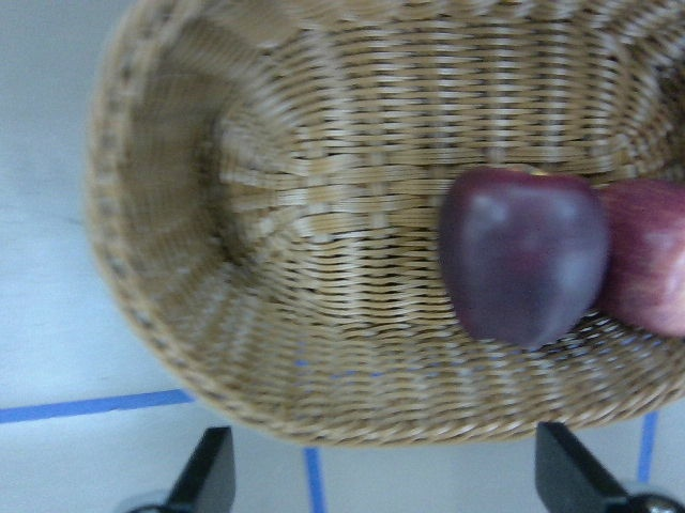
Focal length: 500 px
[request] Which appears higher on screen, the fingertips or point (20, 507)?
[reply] the fingertips
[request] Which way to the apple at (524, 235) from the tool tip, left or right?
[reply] right
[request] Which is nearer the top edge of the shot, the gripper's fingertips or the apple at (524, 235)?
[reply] the apple at (524, 235)
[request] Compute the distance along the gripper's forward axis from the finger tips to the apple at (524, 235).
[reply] 0.071 meters
